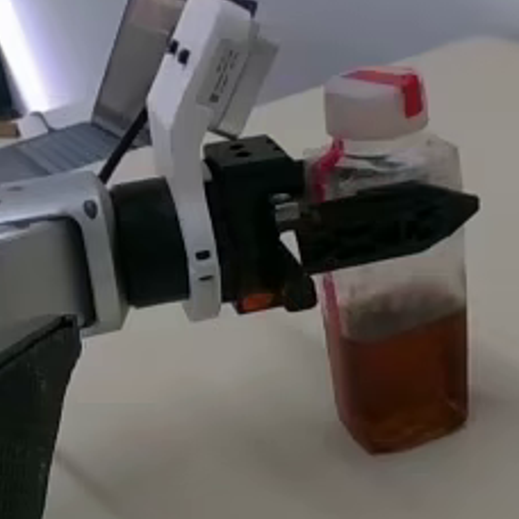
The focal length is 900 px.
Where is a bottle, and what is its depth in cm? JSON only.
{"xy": [397, 324], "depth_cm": 35.2}
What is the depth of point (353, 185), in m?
0.328
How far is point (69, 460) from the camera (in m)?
0.386
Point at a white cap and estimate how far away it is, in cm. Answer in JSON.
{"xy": [372, 103], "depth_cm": 31.8}
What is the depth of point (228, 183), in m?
0.325
